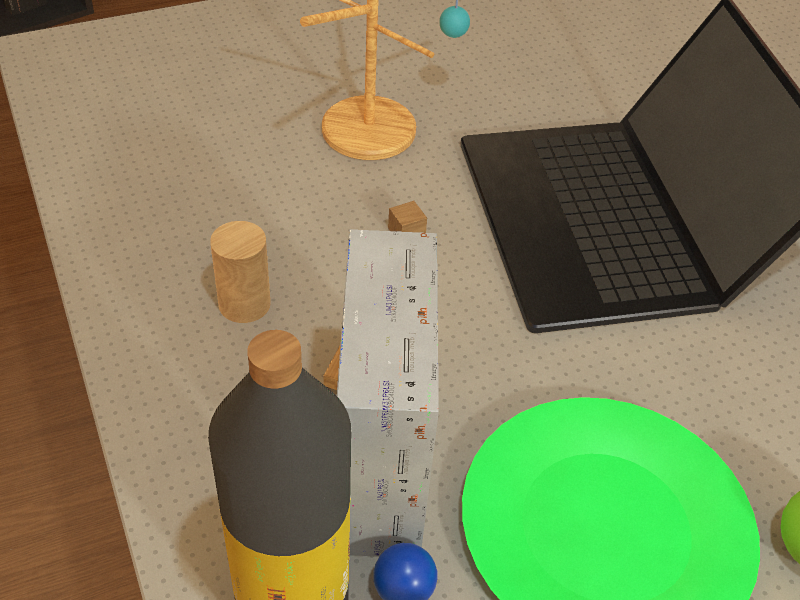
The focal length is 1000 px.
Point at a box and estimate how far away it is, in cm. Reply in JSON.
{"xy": [389, 384], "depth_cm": 68.5}
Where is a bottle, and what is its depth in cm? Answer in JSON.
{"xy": [283, 478], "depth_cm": 58.8}
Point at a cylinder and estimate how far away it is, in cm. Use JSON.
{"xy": [241, 271], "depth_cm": 93.1}
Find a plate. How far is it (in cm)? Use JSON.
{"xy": [607, 509], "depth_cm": 85.7}
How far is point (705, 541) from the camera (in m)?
0.836
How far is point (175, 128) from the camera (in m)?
1.183
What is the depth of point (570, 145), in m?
1.176
